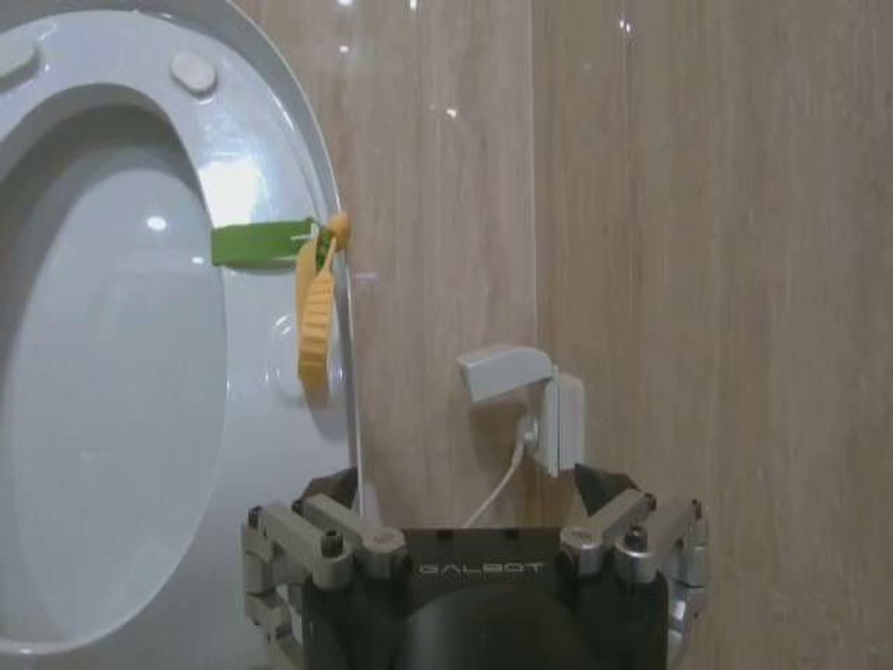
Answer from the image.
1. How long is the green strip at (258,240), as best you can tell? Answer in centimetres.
It's 6.6 centimetres long.
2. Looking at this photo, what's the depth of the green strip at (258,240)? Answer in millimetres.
It's roughly 316 millimetres from the lens.
